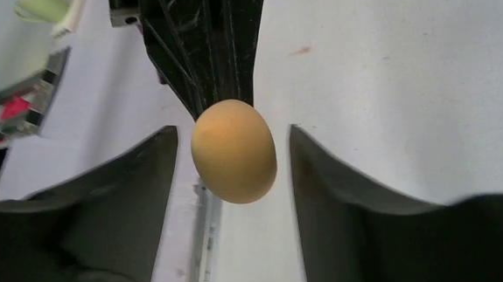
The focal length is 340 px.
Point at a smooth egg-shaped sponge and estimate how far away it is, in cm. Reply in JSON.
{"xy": [233, 147], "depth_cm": 11.9}
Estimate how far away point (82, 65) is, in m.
0.790
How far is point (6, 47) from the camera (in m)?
2.258
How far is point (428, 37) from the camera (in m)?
0.349
